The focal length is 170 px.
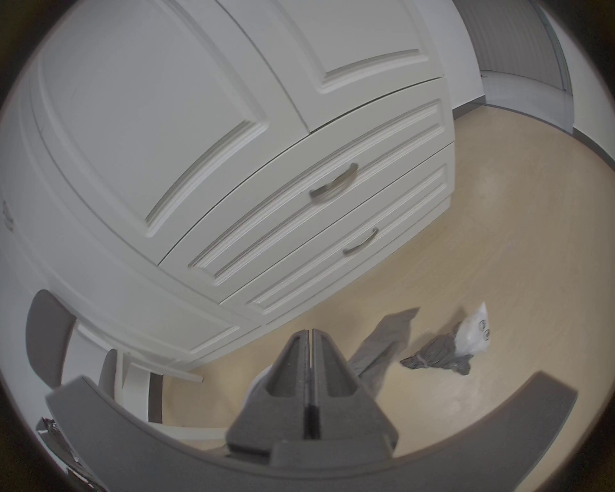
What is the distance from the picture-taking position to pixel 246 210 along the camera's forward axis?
28.4 cm

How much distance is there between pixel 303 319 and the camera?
21.47 inches

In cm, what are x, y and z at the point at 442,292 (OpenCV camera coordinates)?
(37.5, 12.7, 37.0)

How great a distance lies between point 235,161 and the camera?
23.2 cm

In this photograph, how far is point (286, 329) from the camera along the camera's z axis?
1.807ft

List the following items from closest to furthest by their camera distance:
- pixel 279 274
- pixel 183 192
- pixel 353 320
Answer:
1. pixel 183 192
2. pixel 279 274
3. pixel 353 320

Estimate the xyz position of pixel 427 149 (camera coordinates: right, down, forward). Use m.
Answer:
(0.296, -0.240, 0.318)

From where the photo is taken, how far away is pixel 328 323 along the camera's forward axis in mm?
495

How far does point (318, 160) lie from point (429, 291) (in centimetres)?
44.4

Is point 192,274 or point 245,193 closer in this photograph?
point 245,193

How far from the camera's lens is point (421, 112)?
10.16 inches

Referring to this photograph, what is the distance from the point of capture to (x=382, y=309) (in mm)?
439

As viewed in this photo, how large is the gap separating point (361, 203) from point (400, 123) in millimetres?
195

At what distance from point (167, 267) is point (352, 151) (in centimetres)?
44.8

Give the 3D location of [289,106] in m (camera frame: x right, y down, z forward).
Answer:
(-0.028, -0.216, 0.207)

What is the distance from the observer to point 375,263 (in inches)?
20.59

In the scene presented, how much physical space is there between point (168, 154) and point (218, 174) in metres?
0.089

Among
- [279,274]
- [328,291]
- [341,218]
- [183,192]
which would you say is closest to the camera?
[183,192]

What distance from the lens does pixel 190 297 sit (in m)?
0.354

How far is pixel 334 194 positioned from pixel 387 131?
0.172 meters

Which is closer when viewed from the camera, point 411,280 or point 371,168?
point 371,168

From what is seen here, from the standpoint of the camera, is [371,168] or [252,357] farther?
[252,357]

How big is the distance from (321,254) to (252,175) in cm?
24.1
